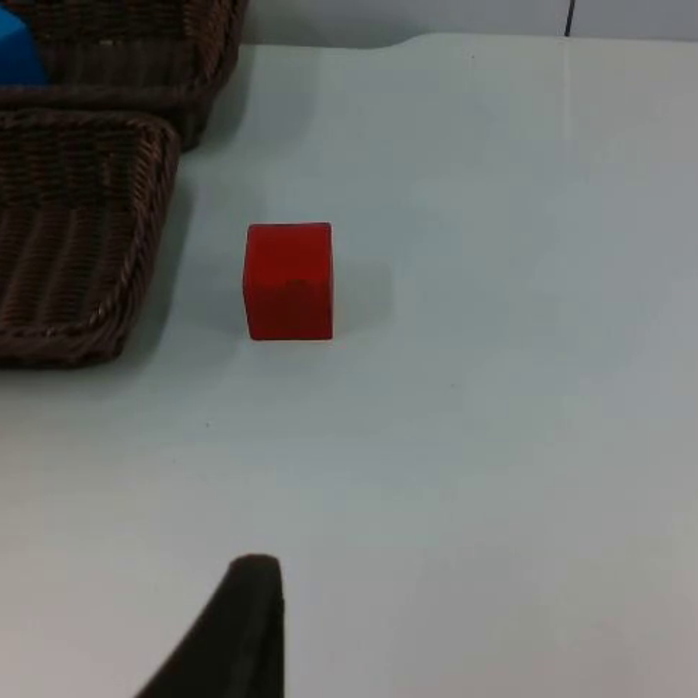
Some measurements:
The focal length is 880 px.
> How broad is the red cube (cm)? Leave out the unit.
4.9
> Quick one: depth of the red cube (cm)? Leave out the unit.
49.3
